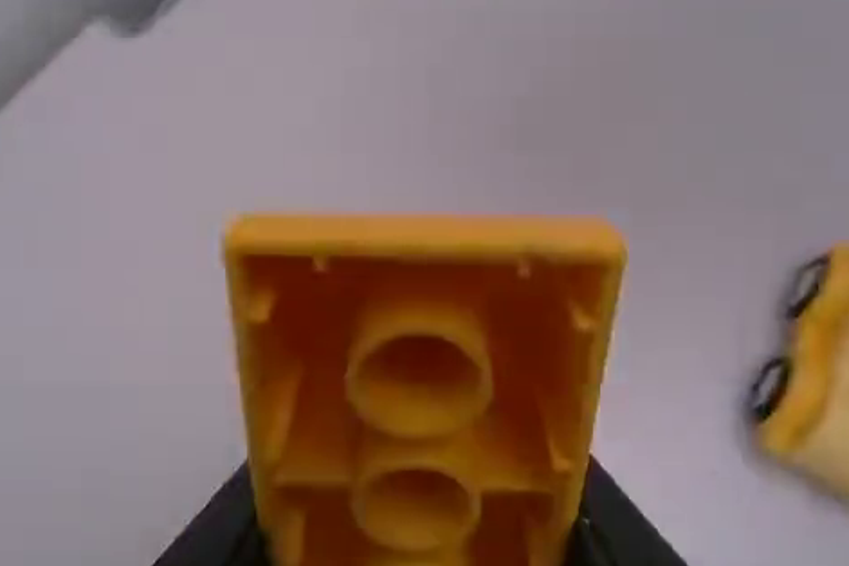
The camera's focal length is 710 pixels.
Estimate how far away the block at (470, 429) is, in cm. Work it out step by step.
Actual size ≈ 3.1 cm
Edges: (247, 429), (592, 429)
Size in pixels = 592 − 247 = 345 px
Distance = focal length × actual size ÷ size in pixels = 710 × 3.1 ÷ 345 = 6.4 cm
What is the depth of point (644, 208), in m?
0.33
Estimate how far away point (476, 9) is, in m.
0.38
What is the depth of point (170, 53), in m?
0.37
